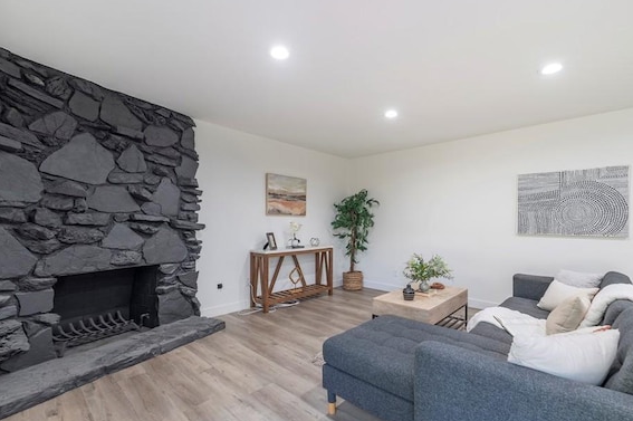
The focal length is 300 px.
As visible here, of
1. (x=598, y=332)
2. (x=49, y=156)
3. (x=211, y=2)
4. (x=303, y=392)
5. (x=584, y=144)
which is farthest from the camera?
(x=584, y=144)

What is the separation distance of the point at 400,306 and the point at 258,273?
7.15 ft

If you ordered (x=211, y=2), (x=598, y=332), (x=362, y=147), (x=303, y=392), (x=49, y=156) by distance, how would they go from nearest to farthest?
(x=598, y=332), (x=211, y=2), (x=303, y=392), (x=49, y=156), (x=362, y=147)

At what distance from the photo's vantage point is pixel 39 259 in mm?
2528

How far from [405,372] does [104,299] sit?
3278 mm

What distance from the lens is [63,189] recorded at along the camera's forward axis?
265 centimetres

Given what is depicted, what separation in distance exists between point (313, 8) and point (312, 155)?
139 inches

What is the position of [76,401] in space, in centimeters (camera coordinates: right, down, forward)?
(-165, 132, 211)

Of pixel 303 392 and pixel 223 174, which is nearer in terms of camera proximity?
pixel 303 392

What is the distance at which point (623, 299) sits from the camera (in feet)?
5.55

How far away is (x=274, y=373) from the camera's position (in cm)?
241

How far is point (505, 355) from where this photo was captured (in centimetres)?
176

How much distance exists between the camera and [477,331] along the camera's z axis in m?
2.21

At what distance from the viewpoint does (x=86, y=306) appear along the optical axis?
316cm

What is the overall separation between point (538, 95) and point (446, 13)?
1.77 m

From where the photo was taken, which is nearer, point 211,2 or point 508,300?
point 211,2

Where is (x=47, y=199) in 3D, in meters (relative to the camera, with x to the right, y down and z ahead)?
(-2.21, -0.09, 2.59)

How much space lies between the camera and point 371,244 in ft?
18.2

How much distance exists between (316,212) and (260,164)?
1.40 metres

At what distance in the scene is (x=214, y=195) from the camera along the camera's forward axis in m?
3.99

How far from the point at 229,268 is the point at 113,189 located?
1.66m

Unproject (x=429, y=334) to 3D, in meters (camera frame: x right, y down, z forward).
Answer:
(0.81, 0.89, 2.05)

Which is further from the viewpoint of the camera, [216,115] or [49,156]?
[216,115]
